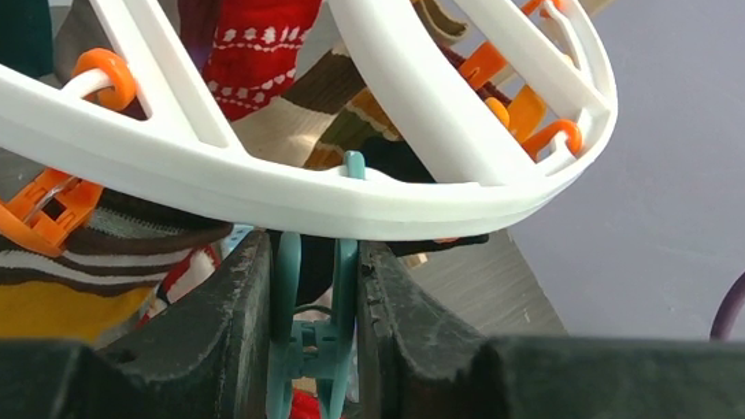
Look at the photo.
- Robot, how far are your fingertips from the brown-and-cream striped sock located at (81, 274)? Don't guess: give "unknown" if it isn't shown.
- 80 mm
